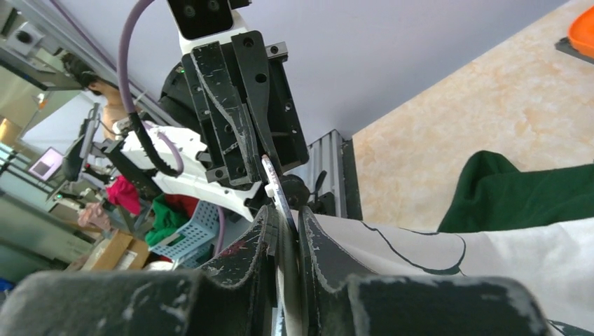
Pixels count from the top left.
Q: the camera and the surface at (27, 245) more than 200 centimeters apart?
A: Yes.
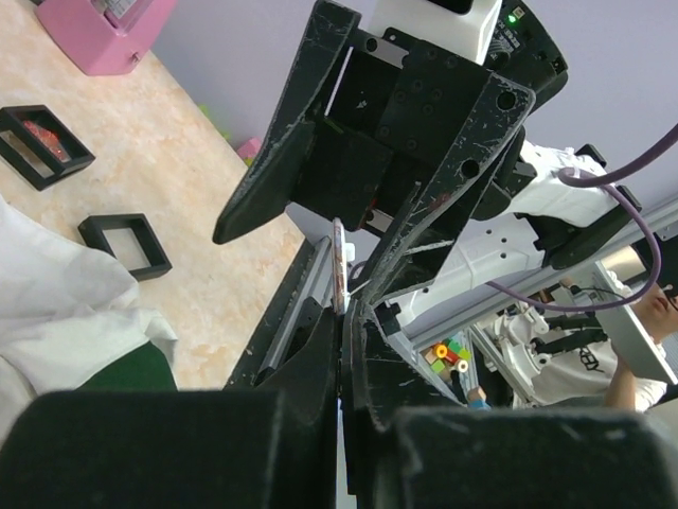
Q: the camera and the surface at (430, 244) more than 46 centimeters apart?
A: No.
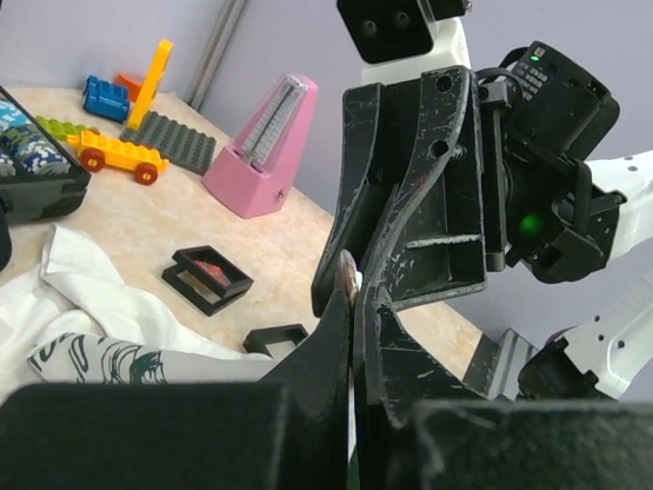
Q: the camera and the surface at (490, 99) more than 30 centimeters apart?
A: No.
